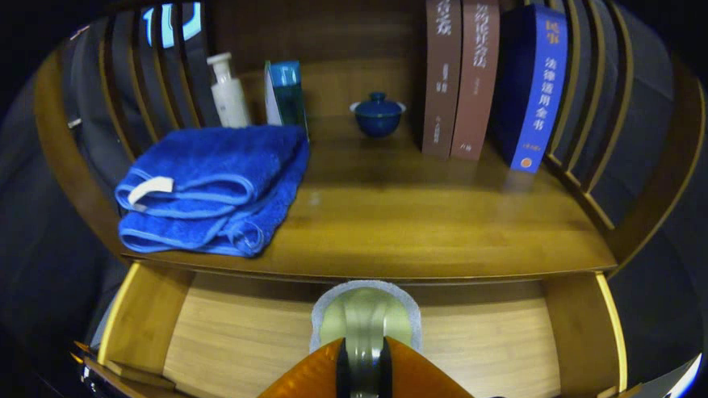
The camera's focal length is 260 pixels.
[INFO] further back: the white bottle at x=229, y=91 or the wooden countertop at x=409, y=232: the white bottle
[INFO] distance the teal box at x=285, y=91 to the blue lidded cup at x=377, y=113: 12 centimetres
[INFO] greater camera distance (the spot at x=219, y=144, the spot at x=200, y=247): the spot at x=219, y=144
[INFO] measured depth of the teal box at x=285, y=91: 31 centimetres
